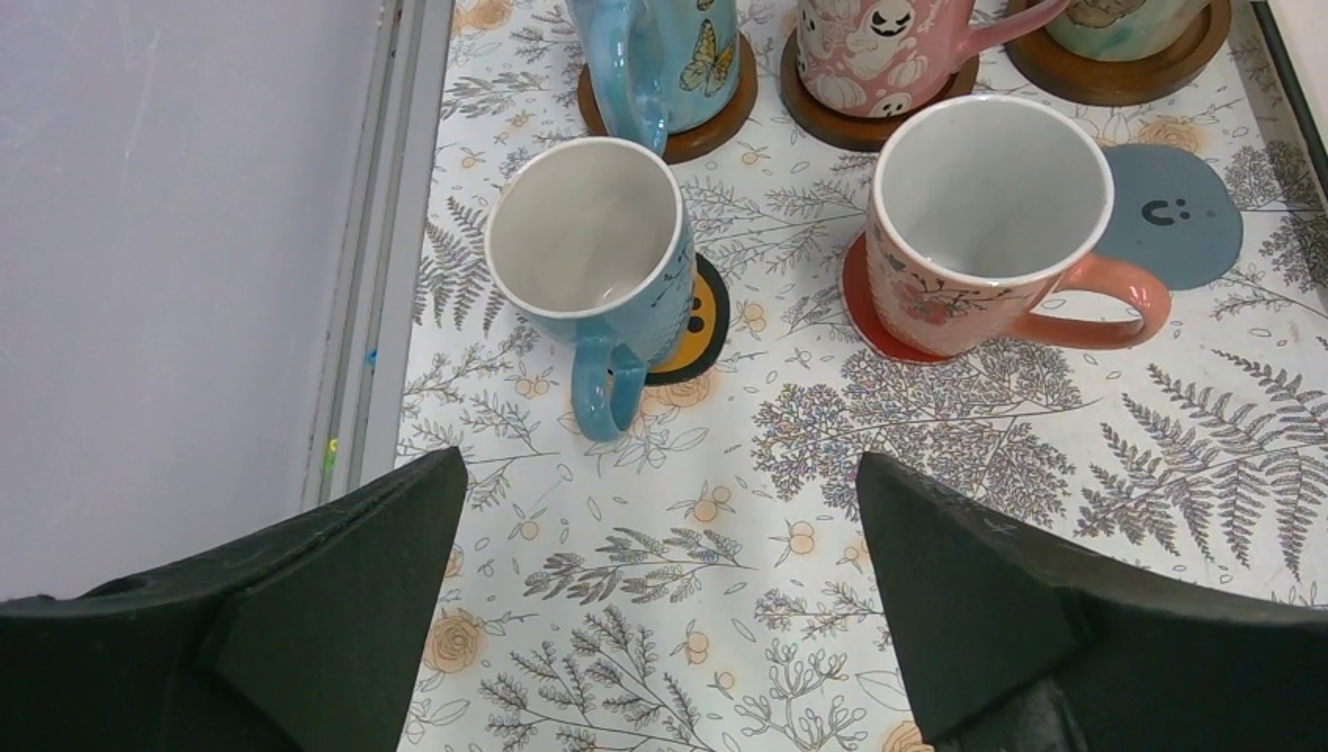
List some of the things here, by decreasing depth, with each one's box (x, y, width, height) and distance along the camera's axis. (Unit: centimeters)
- round wooden coaster: [578, 33, 180, 131], 38.8 cm
- round wooden coaster: [780, 31, 199, 121], 37.4 cm
- round wooden coaster: [1005, 0, 227, 107], 35.9 cm
- black and yellow coaster: [645, 254, 85, 133], 35.8 cm
- red coaster: [841, 233, 111, 132], 34.8 cm
- blue mug: [568, 0, 173, 154], 33.5 cm
- blue mug: [484, 138, 211, 304], 33.3 cm
- gray coaster: [1096, 144, 147, 146], 33.1 cm
- pink mug: [796, 0, 274, 119], 32.8 cm
- pink mug: [866, 94, 305, 263], 29.9 cm

